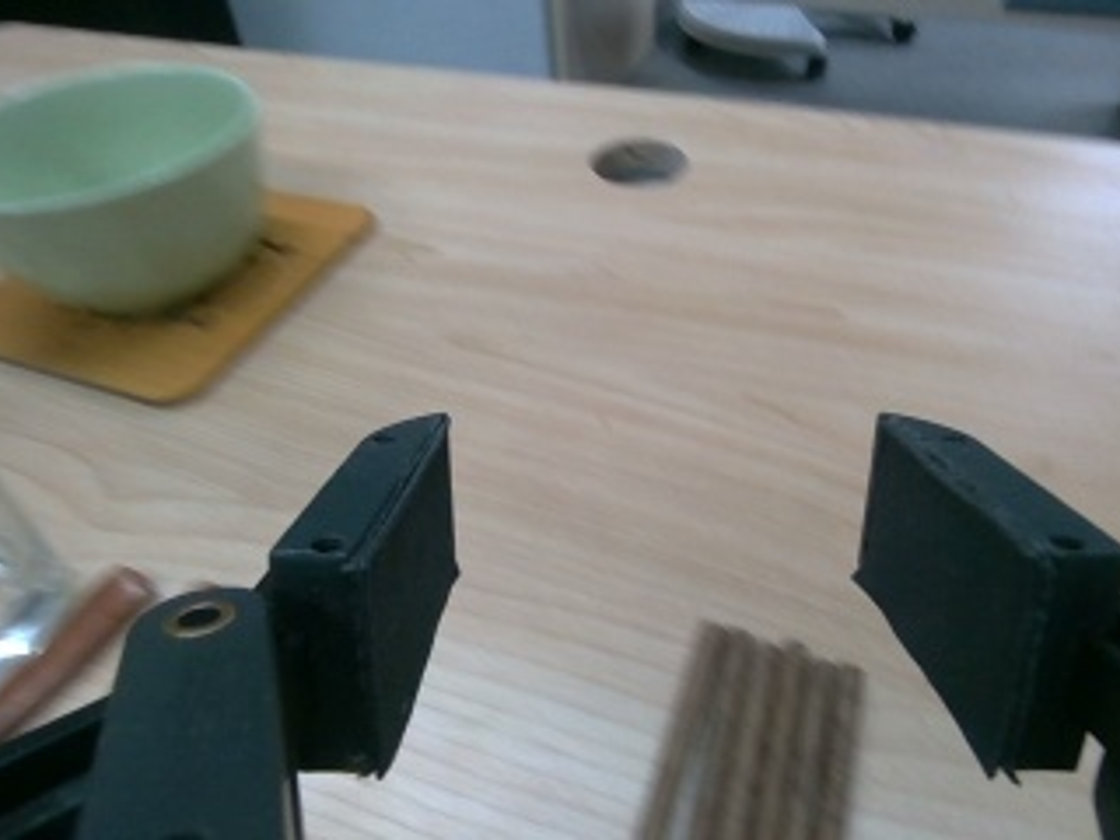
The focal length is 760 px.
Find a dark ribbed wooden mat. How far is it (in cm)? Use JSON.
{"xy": [764, 736], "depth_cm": 18.1}
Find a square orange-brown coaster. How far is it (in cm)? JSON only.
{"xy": [204, 344], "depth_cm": 29.6}
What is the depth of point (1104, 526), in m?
0.226
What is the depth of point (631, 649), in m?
0.205
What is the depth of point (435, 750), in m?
0.188
